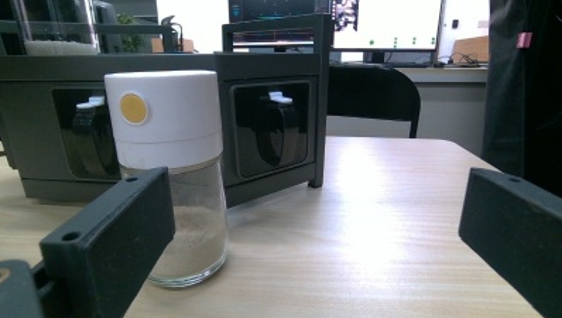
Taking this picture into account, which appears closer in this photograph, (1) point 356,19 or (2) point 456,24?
(1) point 356,19

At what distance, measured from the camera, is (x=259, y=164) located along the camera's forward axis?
25.1cm

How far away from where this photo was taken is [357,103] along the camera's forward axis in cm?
101.1

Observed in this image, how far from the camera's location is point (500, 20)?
1.19 m

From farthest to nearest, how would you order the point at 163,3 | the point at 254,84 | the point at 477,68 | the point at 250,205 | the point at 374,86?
the point at 163,3
the point at 477,68
the point at 374,86
the point at 250,205
the point at 254,84

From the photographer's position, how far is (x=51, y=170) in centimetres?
27.6

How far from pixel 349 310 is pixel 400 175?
0.23 meters

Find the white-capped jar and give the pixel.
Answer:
(171, 164)

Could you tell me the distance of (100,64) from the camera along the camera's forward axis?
22.9cm

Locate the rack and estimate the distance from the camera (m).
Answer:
(271, 67), 0.236 m

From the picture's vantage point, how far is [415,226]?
237mm

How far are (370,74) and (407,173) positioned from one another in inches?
25.21

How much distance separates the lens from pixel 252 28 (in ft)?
1.11

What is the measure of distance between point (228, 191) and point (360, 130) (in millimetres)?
1353

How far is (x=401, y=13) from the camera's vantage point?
66.84 inches

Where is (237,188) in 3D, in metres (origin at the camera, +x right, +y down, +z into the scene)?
(-0.034, 0.023, 0.244)

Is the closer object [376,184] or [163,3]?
[376,184]

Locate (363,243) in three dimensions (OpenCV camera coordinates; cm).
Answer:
(5.8, 6.0, 21.6)

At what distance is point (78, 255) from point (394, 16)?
196.8 cm
